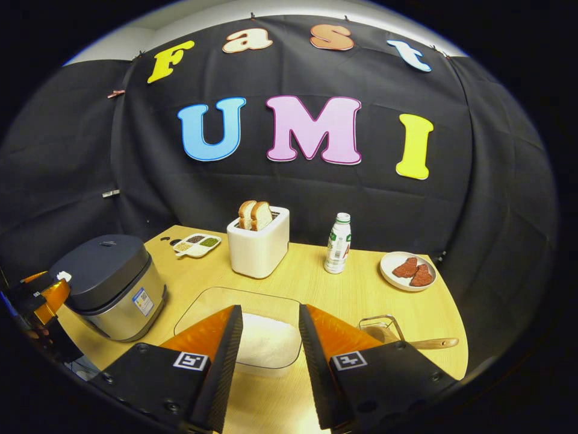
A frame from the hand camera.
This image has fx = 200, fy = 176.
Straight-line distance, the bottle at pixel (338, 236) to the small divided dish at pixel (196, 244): 501 millimetres.
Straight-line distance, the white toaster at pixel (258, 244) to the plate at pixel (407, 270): 494 millimetres.
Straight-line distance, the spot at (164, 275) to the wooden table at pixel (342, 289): 538 millimetres.
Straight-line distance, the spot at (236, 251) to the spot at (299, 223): 390 millimetres.
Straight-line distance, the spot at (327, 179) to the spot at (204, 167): 544 millimetres.
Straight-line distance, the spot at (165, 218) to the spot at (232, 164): 482 millimetres.
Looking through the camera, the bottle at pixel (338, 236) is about 533 millimetres away.
